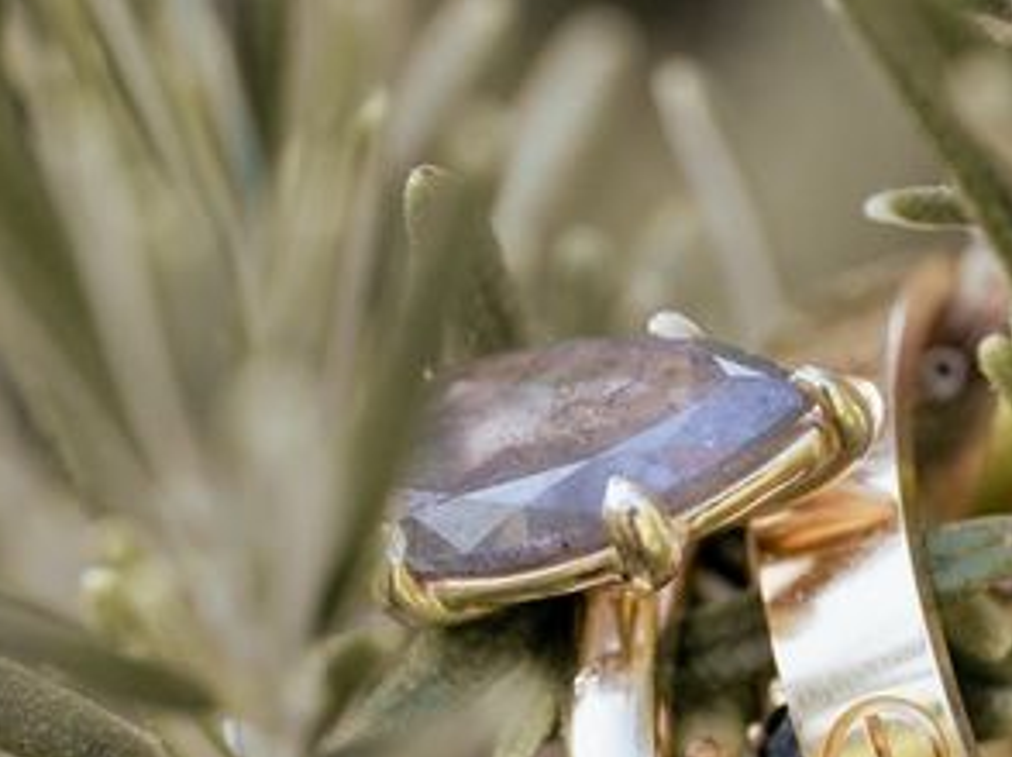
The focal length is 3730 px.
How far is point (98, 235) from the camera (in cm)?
8.1
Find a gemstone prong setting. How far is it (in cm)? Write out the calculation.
Pixel: (593, 438)
Edges: (387, 538), (869, 387)
Apparent span = sqrt((869 - 387)**2 + (538 - 387)**2) = 505 px
Physical span ~ 1.2 cm
Distance from the camera = focal length * physical span / apparent span = 3730 * 1.2 / 505 = 8.9 cm
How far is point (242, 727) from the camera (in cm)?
8.8
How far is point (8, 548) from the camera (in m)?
0.108
